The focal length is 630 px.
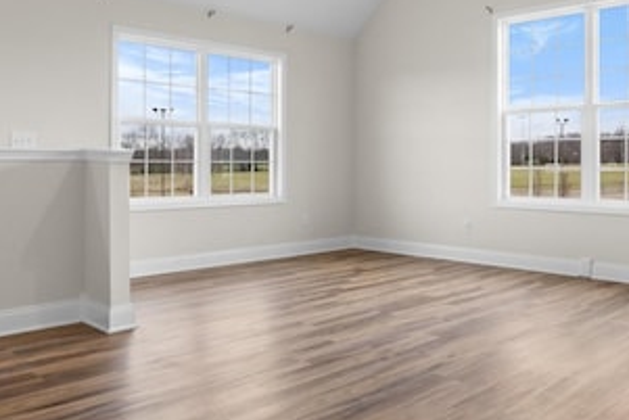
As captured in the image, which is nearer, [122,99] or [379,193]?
[122,99]

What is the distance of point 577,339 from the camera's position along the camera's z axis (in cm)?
357

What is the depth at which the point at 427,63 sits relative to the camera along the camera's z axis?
641 cm

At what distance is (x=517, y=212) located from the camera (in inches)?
227

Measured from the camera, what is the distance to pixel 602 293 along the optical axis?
469 centimetres

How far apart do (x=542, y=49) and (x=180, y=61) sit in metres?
3.38

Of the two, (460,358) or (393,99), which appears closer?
(460,358)

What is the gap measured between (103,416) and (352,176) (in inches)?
194

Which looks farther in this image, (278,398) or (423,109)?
(423,109)

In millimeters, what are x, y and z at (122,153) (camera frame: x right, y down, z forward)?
(-1151, -359, 3899)

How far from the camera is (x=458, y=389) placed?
287 centimetres

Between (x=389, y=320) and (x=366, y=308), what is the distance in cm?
36

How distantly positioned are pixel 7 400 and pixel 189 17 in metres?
3.88

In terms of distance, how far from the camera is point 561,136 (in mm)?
5483

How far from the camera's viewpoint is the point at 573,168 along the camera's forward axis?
5.41m

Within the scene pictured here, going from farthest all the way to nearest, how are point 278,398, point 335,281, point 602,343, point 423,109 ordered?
point 423,109 → point 335,281 → point 602,343 → point 278,398

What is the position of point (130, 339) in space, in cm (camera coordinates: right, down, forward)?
(-103, 71, 379)

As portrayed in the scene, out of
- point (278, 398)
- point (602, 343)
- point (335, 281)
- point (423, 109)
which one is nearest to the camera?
point (278, 398)

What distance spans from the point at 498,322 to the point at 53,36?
3.98 meters

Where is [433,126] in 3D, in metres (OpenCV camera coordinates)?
(1.25, -0.88, 6.40)

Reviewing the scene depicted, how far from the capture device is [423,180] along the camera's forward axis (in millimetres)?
6553

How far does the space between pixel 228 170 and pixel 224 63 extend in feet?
3.49

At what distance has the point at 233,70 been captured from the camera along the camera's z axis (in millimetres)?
6299
